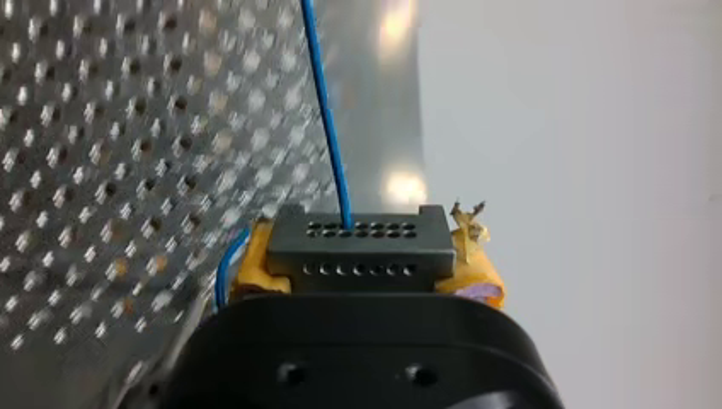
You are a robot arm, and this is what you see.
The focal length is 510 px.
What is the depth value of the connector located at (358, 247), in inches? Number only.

4.7

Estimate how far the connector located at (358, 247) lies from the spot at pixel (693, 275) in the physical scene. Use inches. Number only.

14.5

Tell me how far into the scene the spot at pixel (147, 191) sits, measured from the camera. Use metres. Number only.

0.286

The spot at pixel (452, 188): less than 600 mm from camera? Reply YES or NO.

YES

